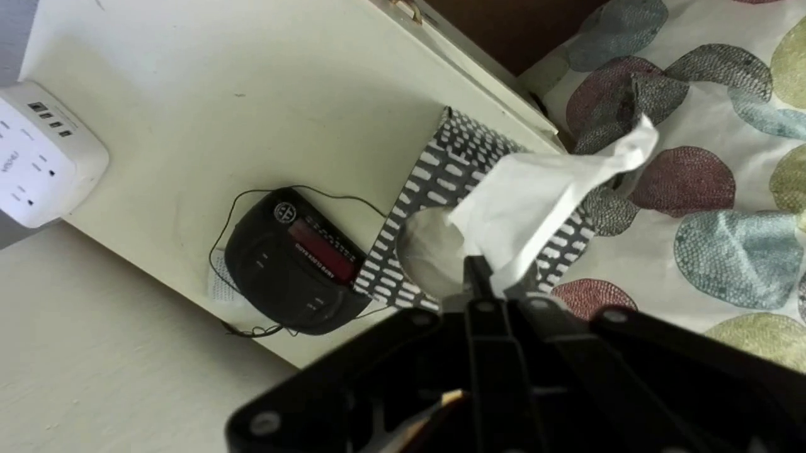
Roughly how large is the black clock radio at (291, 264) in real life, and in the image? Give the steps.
Physical size ~ 13.5 cm
Endpoints: (242, 218), (351, 319)
Size in pixels = sqrt((351 - 242)**2 + (319 - 218)**2) = 149 px
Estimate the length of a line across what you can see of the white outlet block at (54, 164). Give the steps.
Physical size ~ 11.6 cm
Endpoints: (54, 97), (54, 219)
Size in pixels = 219 - 97 = 122 px
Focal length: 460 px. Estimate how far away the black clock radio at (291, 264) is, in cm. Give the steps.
Depth = focal length * physical size / size in pixels = 460 * 13.5 / 149 = 41.7 cm
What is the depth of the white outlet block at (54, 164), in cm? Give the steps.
Depth = focal length * physical size / size in pixels = 460 * 11.6 / 122 = 43.7 cm
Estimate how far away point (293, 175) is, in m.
0.42
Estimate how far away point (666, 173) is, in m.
0.56
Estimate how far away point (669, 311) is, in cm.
46.4
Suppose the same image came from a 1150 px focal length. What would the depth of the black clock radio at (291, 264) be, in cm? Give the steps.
Depth = focal length * physical size / size in pixels = 1150 * 13.5 / 149 = 104.2 cm
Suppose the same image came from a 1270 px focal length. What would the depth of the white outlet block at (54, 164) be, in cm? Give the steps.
Depth = focal length * physical size / size in pixels = 1270 * 11.6 / 122 = 120.8 cm
